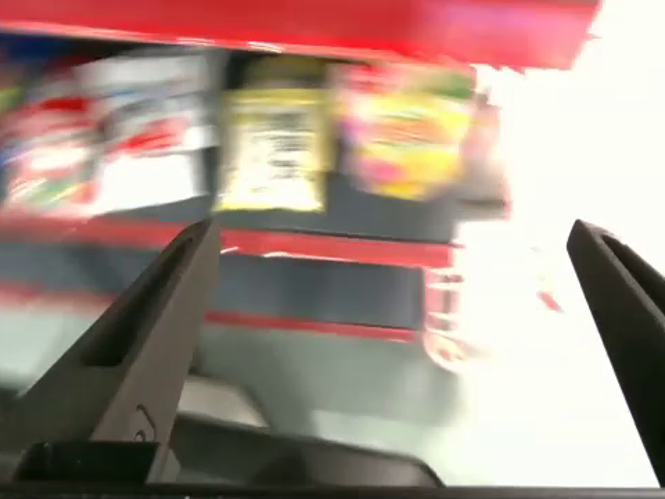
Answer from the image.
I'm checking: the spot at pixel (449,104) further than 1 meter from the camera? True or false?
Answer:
False
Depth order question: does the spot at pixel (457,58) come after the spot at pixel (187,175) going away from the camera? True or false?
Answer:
False
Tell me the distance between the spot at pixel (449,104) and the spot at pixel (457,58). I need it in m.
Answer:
0.268 meters
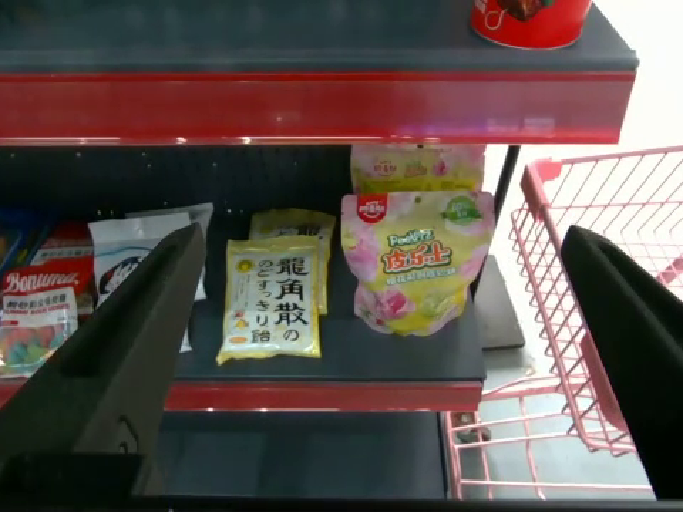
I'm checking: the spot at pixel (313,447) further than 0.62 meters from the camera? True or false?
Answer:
True
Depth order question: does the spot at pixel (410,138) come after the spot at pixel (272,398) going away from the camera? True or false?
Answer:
False
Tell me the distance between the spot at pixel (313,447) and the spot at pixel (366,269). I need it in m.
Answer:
0.474 meters
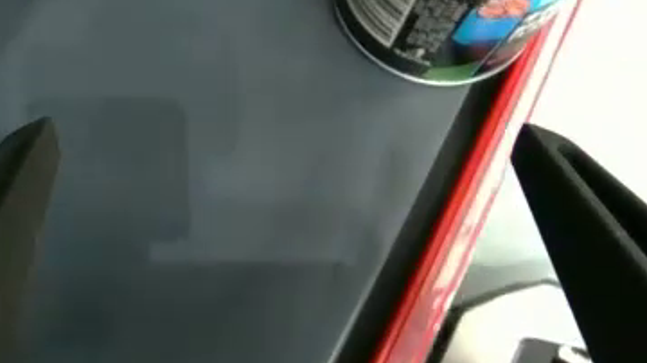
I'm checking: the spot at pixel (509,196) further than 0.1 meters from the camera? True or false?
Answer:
True
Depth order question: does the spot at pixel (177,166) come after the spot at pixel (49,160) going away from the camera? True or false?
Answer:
True
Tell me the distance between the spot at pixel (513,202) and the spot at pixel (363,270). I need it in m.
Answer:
0.055 meters
